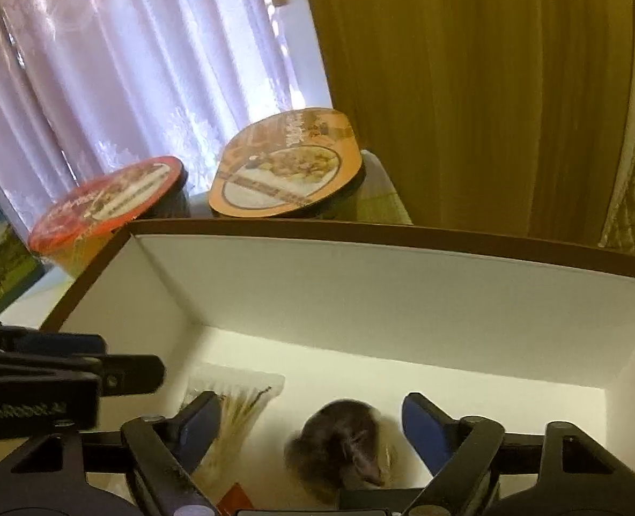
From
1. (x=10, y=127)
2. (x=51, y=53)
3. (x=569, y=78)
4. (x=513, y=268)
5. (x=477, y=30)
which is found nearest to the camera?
(x=513, y=268)

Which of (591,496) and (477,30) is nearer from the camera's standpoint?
(591,496)

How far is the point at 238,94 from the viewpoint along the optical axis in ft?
3.813

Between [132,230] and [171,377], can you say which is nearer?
[132,230]

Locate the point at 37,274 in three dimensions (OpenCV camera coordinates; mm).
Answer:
(-392, 12, 463)

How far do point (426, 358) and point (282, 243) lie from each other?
0.393ft

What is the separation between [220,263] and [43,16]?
4.176 feet

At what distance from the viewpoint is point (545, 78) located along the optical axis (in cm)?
45.8

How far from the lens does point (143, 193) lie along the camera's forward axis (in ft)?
1.165

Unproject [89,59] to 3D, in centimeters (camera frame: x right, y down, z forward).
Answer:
(-71.4, -66.0, 102.0)

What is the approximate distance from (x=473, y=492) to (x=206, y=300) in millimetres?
262

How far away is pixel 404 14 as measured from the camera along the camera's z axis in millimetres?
397

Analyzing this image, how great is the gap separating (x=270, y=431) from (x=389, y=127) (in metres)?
0.391

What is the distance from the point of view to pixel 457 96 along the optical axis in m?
0.469

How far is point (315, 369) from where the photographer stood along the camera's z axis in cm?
27.5

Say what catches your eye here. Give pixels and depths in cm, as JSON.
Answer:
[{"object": "dark fluffy ball", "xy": [344, 447], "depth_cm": 19.4}]

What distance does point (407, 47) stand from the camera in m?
0.423

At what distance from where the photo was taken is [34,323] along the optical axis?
15.73 inches
